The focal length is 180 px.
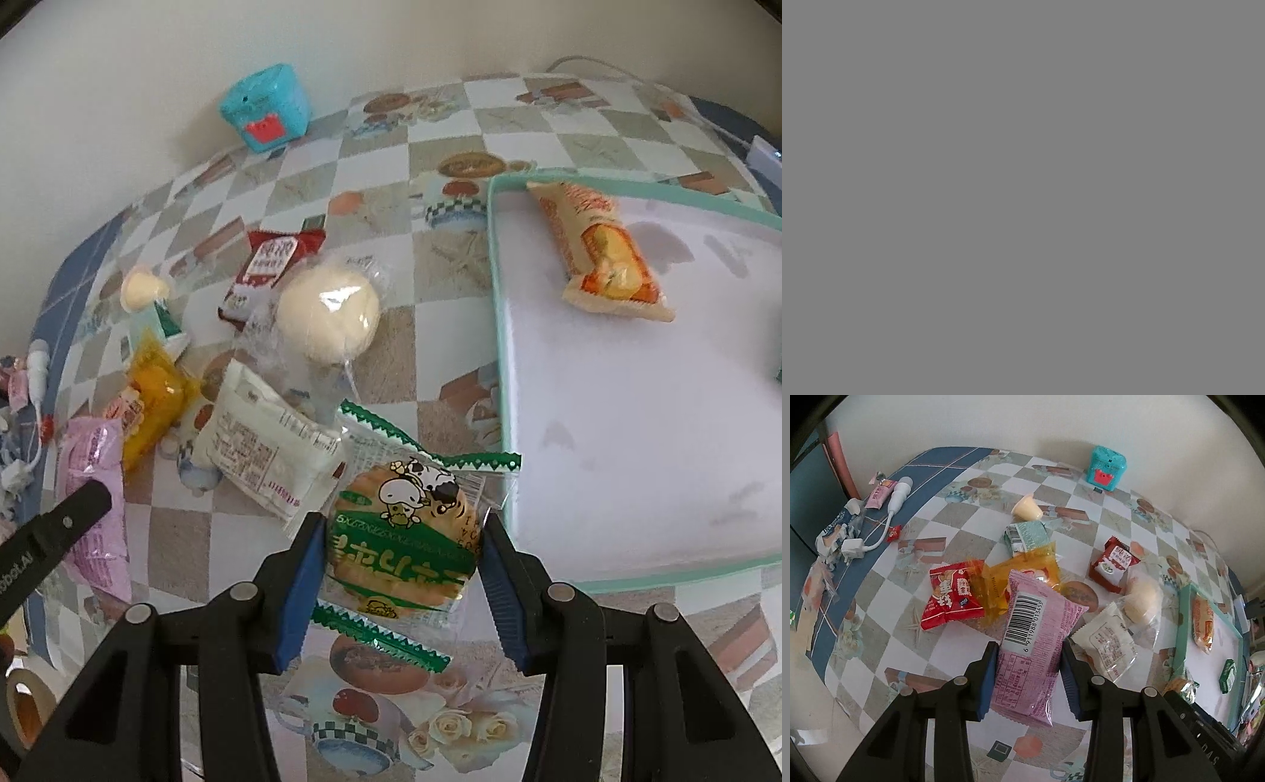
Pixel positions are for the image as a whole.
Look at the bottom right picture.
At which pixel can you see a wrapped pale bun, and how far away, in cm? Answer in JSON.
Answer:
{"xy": [1143, 600], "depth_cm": 19.1}

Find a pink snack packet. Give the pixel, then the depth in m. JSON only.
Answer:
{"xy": [1033, 645], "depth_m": 0.108}

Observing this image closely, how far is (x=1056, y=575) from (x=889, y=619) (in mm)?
220

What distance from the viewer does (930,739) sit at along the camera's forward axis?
5.53 inches

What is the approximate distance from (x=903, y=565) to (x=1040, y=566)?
20.2 centimetres

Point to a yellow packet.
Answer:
[1029, 570]

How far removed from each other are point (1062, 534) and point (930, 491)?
0.946ft

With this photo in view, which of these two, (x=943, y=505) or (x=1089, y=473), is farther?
(x=1089, y=473)

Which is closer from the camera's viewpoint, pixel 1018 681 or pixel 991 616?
pixel 1018 681

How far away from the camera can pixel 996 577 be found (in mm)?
183

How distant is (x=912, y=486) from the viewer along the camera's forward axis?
1.005ft

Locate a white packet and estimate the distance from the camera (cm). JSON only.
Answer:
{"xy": [1109, 644], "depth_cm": 17.5}

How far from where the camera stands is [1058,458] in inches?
14.70

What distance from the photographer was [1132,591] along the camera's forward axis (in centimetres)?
20.1

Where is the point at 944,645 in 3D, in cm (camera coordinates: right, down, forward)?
(-9.3, 5.2, 19.0)

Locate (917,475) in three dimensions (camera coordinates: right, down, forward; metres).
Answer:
(-0.284, -0.320, 0.328)

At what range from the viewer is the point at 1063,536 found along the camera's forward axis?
26.6 centimetres

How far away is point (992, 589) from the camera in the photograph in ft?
0.600

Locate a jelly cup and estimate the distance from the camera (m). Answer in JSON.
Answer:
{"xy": [1026, 510], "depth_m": 0.245}

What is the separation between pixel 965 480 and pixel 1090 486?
276 mm

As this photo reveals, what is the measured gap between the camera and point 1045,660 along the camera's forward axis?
0.106 metres

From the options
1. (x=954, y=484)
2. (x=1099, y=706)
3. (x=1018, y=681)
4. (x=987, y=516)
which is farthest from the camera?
(x=954, y=484)

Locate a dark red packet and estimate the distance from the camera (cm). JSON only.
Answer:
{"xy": [1112, 565], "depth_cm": 22.2}
